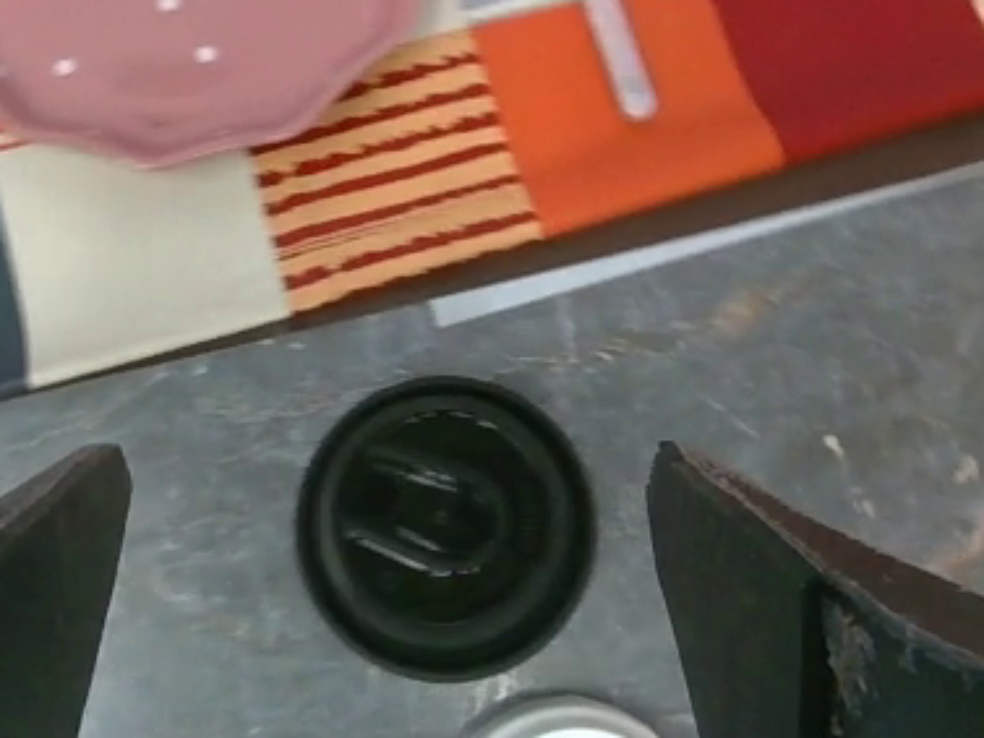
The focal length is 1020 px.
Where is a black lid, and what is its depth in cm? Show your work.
Location: (447, 528)
Opposite edges: (446, 376), (446, 679)
Span in pixels = 679 − 376 = 303 px
True span ≈ 8.7 cm
Distance = focal length × true span ÷ span in pixels = 1020 × 8.7 ÷ 303 = 29.3 cm
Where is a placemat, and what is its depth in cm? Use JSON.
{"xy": [818, 1], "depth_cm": 38.3}
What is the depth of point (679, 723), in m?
0.340
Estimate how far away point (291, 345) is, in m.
0.363
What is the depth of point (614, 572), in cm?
34.9
